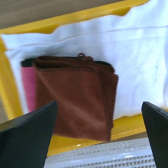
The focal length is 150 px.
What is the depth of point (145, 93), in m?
0.310
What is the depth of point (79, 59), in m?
0.257
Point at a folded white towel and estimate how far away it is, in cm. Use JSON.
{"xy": [151, 61], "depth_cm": 29.5}
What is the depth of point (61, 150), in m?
0.273
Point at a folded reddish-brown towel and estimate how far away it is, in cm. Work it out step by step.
Pixel: (73, 103)
Endpoints: (68, 137), (77, 55)
Span in pixels = √((77 − 68)² + (137 − 55)²) = 82 px
Physical span ≈ 15.0 cm
Distance = focal length × physical span / span in pixels = 150 × 15.0 / 82 = 27.4 cm
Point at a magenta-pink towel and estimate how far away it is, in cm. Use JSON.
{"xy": [27, 88], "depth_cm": 27.3}
